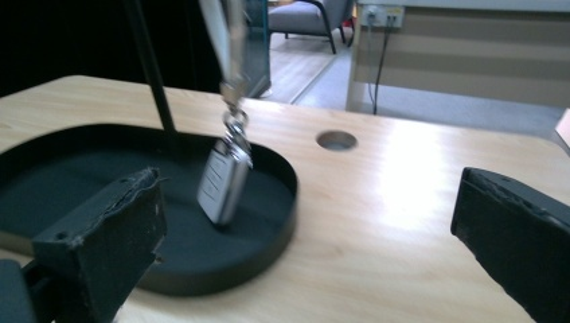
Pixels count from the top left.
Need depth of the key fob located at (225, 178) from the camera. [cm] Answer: The depth is 21.5 cm.
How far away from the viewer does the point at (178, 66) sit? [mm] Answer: That's 1430 mm.
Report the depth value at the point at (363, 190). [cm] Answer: Somewhere near 28.0 cm.
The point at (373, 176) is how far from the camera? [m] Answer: It's 0.297 m away.
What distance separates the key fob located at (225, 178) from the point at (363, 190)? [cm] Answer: Best guess: 13.7 cm.
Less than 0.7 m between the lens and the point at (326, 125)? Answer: Yes.
